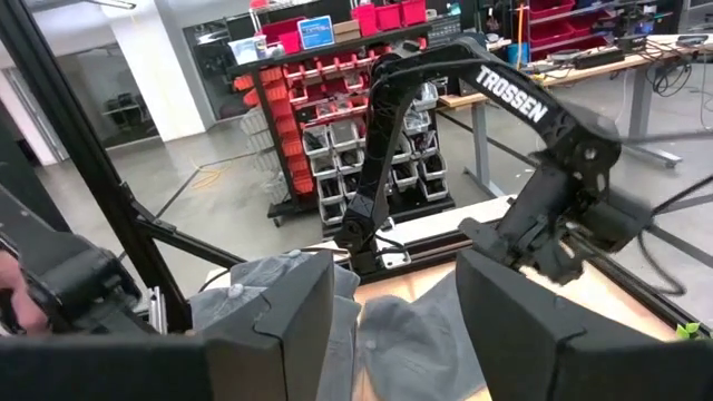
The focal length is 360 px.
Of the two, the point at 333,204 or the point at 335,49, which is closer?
the point at 335,49

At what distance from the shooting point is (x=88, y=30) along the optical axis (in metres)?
4.854

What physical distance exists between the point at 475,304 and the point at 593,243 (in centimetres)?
42.2

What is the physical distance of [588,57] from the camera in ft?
7.569

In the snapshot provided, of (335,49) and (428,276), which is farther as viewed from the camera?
(335,49)

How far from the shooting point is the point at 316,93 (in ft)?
7.726

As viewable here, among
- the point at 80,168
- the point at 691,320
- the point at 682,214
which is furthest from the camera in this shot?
the point at 682,214

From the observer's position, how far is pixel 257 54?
9.156 ft

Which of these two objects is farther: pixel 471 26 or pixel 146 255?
pixel 471 26

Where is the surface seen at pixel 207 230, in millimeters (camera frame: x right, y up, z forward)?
(-1302, -233, 3115)

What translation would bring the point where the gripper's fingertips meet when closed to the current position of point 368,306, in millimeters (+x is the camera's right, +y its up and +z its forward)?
(6, -142, 448)

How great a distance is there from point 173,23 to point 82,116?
5.410 m

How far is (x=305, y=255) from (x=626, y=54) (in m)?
2.811

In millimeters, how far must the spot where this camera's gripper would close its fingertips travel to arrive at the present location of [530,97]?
377

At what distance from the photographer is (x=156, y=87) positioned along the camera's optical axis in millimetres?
5203

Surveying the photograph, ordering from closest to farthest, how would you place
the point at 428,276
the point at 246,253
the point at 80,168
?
the point at 80,168 < the point at 428,276 < the point at 246,253

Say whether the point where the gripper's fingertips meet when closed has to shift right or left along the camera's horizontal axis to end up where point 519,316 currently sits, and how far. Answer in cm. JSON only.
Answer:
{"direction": "right", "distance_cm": 2.1}

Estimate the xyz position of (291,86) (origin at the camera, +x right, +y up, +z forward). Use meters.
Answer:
(-0.431, 0.759, 2.333)

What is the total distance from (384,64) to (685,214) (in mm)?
2406

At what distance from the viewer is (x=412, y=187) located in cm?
256.8

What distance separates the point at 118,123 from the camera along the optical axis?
5.481 m

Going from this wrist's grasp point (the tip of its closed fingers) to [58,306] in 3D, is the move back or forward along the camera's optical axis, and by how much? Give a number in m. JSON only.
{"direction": "forward", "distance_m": 0.183}

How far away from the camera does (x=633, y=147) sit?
278.8 centimetres

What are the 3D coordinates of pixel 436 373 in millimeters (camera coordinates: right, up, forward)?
(95, -205, 431)

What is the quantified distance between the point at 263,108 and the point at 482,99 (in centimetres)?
156.3

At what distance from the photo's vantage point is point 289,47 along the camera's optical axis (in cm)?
231.0

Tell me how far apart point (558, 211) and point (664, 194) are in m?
2.473
